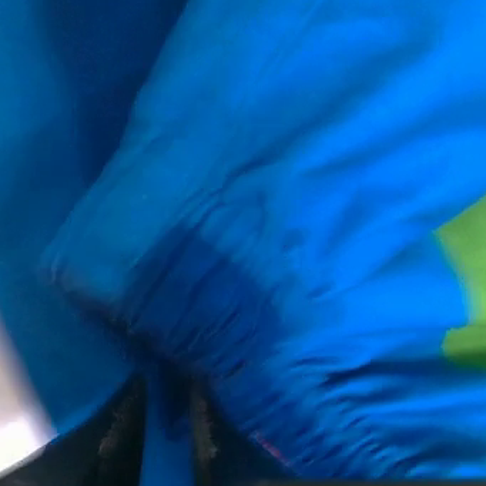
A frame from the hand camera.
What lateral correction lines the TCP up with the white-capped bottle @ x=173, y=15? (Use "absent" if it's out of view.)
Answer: absent
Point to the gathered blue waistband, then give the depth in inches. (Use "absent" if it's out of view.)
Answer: x=302, y=357, 7.0 inches
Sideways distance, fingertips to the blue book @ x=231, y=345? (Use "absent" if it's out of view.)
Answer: absent
